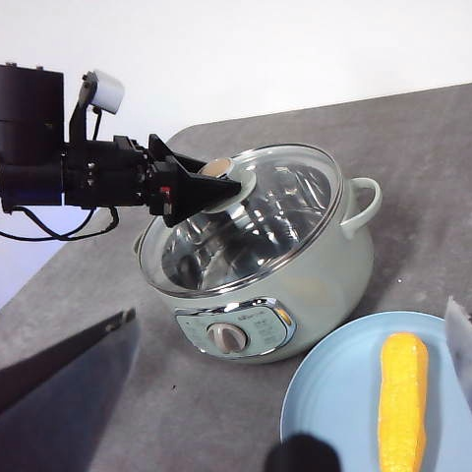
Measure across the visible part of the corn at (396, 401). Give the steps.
Actual size ≈ 3.8 cm
Opposite edges: (379, 401), (426, 403)
Size in the image = √((426 − 379)² + (403 − 401)²) = 47 px
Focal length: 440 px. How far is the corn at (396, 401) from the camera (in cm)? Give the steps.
Distance = focal length × actual size ÷ size in the image = 440 × 3.8 ÷ 47 = 35.6 cm
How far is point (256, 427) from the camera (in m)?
0.44
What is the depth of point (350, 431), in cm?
39.6
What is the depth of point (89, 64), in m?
1.08
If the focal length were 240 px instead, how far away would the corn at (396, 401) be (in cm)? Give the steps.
Distance = focal length × actual size ÷ size in the image = 240 × 3.8 ÷ 47 = 19.4 cm
